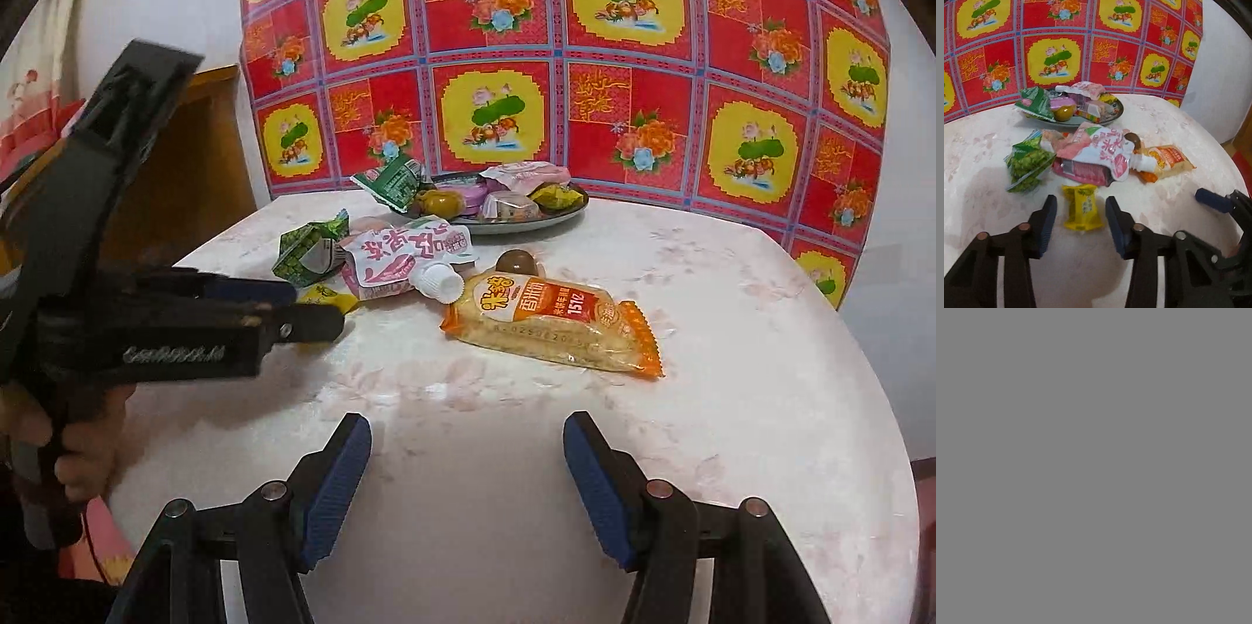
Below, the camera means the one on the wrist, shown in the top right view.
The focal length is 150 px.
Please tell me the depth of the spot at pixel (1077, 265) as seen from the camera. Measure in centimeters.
8.8 cm.
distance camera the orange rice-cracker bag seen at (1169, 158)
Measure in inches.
6.4 in.
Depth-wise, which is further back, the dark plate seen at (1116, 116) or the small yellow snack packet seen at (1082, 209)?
The dark plate.
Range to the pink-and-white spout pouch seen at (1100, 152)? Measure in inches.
5.1 in.
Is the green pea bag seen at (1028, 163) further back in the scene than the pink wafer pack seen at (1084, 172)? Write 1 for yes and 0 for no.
0
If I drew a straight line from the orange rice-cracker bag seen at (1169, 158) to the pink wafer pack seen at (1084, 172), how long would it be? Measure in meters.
0.105 m.
